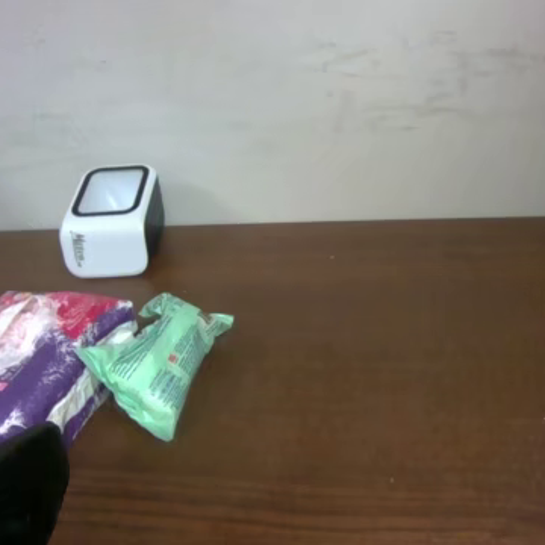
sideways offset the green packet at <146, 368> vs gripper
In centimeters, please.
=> Left 11.0 cm
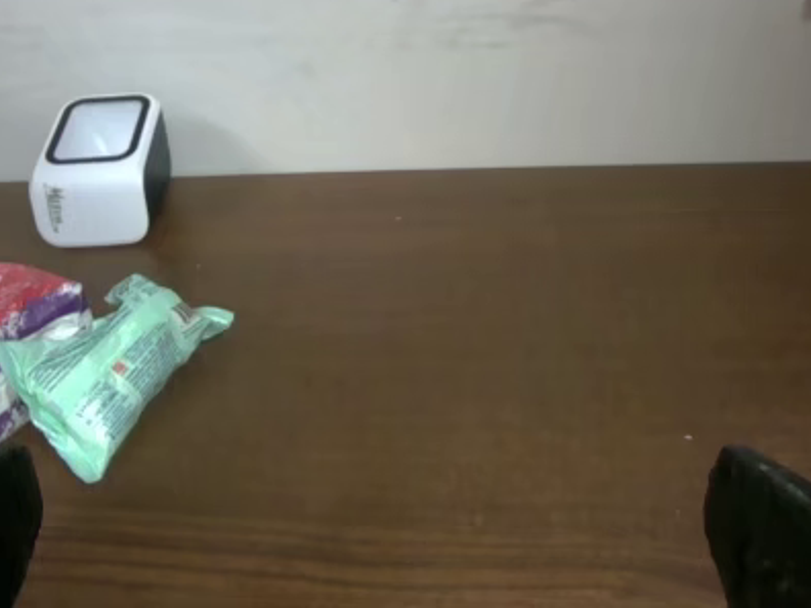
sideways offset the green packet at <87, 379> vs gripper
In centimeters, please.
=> Left 13.6 cm
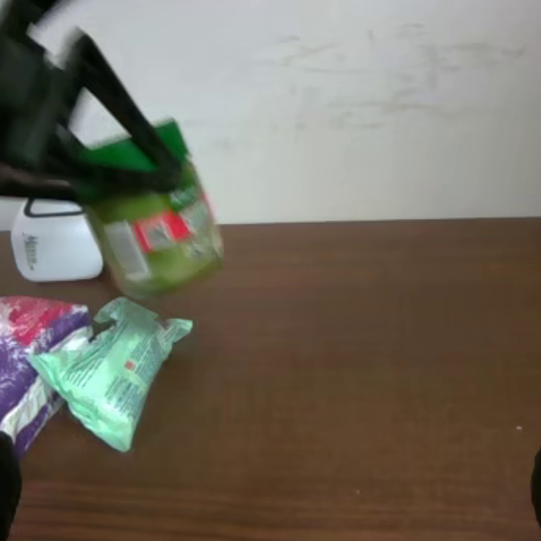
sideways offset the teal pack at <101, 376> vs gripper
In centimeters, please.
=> Left 11.0 cm
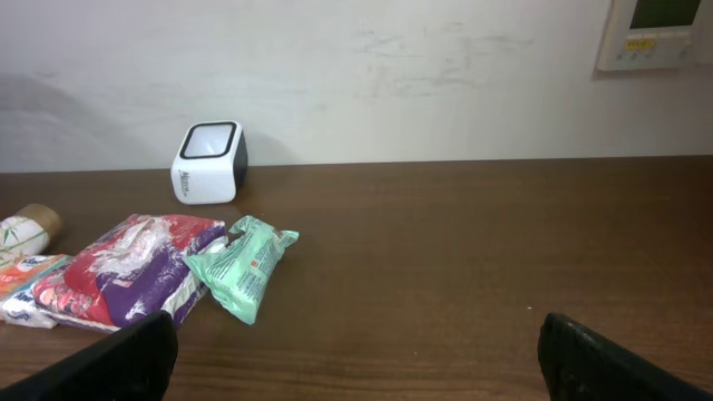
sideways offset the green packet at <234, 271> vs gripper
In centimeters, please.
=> Left 11.0 cm
